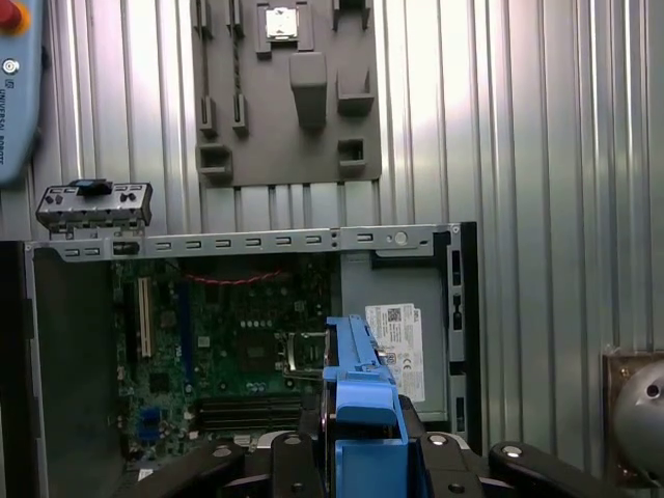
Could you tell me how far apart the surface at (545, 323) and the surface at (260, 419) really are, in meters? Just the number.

0.347

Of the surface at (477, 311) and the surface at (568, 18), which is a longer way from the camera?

surface at (568, 18)

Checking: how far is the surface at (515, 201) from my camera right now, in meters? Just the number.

0.477

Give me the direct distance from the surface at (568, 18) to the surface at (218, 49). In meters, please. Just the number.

0.406

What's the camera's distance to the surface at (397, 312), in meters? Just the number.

0.317

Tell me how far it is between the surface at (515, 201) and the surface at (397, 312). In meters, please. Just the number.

0.252

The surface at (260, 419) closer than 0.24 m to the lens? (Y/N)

N.

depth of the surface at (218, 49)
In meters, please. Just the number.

0.459

